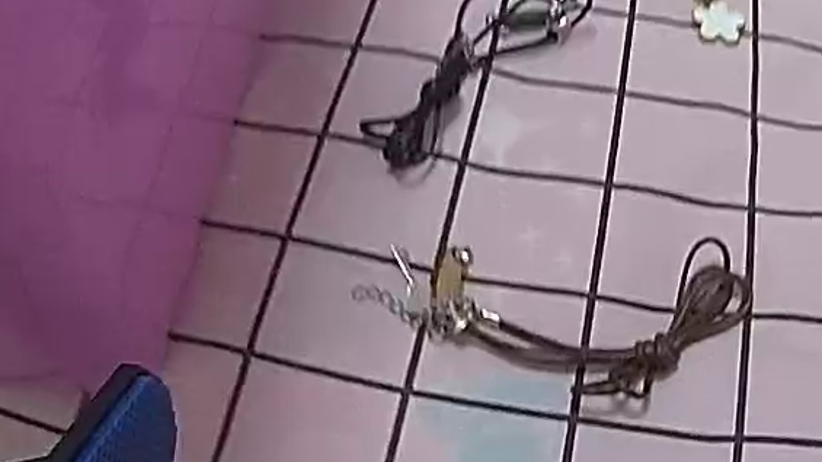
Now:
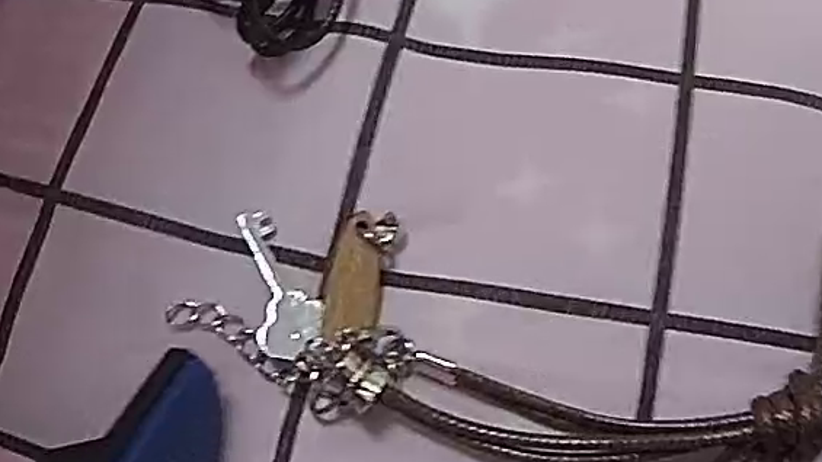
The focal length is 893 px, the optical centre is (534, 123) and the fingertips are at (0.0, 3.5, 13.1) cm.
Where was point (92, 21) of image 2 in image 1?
[296, 147]
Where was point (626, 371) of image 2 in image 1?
[577, 321]
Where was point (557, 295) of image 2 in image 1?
[544, 286]
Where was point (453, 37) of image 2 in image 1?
[491, 161]
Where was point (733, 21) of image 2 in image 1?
[634, 155]
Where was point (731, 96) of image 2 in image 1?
[630, 193]
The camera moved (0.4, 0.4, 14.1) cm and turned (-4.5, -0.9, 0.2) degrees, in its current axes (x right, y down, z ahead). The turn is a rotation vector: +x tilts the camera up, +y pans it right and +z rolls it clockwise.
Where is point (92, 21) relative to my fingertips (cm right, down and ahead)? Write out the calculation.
Same point in image 1: (296, 147)
Lens distortion: too large to triangulate
Depth ≈ 14.0 cm
Right of the camera ≈ -7.6 cm
Down from the camera ≈ -1.8 cm
Offset = (right, down, depth) - fingertips = (-7.6, -1.8, 14.0) - (0.0, 3.5, 13.1) = (-7.6, -5.3, 0.9) cm
Between the fingers? no
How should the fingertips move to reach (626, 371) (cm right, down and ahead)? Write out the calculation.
Same point in image 1: (577, 321)
Lens distortion: small
Corrected for the turn = (577, 321) rotated by (4.5, 0.9, -0.2) degrees = (591, 248)
Shift in y = 248 - 371 = -123 px
Pixels from centre = 248 - 123 = 125 px
Depth = (focal length · move down - pixels from centre · move ahead) / shift = (893 · 0.4 - 125 · 14.1) / (-123) = (357.2 - 1762.5) / (-123) = -1405.3 / (-123) = 11.4 cm
Right of the camera = (x - centre x) · depth / focal length = (626 - 534) · 11.4 / 893 = 1.2 cm
Down from the camera = (y - centre y) · depth / focal length = (371 - 123) · 11.4 / 893 = 3.2 cm
Offset = (right, down, depth) - fingertips = (1.2, 3.2, 11.4) - (0.0, 3.5, 13.1) = (1.2, -0.3, -1.7) cm
Between the fingers? yes
